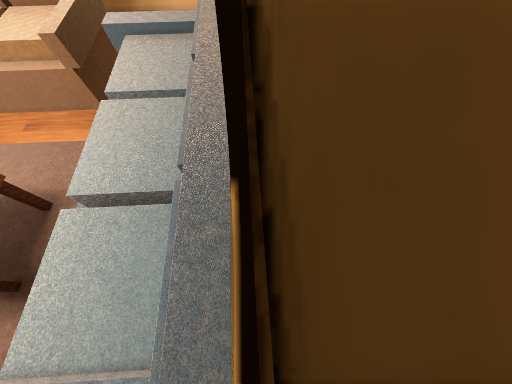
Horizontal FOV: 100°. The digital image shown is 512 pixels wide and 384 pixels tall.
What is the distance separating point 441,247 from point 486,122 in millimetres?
50

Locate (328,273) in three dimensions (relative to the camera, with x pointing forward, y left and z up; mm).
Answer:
(227, -77, -87)

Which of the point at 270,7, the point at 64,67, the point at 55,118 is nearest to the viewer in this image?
the point at 270,7

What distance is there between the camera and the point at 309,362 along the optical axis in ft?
1.094

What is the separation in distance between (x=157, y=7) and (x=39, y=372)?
12.019 ft

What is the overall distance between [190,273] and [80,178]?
2.888 ft

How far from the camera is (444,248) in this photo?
3.45 inches

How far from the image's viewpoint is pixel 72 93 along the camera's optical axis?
6.386ft

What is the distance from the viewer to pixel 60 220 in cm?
98.6

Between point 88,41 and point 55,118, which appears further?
point 55,118

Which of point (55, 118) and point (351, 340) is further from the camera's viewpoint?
point (55, 118)

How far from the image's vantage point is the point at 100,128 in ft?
4.033

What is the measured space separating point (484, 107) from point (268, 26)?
0.738 metres

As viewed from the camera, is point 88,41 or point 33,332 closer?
point 33,332

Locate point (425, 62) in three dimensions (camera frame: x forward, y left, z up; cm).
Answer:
(9.2, -7.3, 5.6)

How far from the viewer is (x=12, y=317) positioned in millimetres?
1310

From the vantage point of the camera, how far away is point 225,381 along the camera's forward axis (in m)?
0.531

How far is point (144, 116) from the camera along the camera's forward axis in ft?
4.167

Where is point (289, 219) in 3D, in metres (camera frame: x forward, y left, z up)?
(0.447, -0.070, -0.058)

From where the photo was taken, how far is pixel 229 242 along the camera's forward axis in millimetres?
682

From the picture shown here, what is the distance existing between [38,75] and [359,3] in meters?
2.632

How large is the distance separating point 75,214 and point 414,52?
1296 mm

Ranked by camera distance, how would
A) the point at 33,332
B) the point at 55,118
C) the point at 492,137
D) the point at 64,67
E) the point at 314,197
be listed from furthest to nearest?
the point at 55,118 > the point at 64,67 > the point at 33,332 > the point at 314,197 > the point at 492,137
